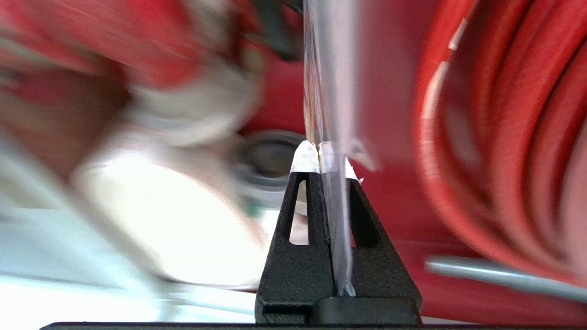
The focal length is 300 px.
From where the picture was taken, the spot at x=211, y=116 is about 250 mm away.
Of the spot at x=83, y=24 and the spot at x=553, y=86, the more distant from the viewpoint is the spot at x=83, y=24.
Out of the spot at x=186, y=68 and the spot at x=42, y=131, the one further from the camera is the spot at x=42, y=131.
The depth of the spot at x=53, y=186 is 287 mm.
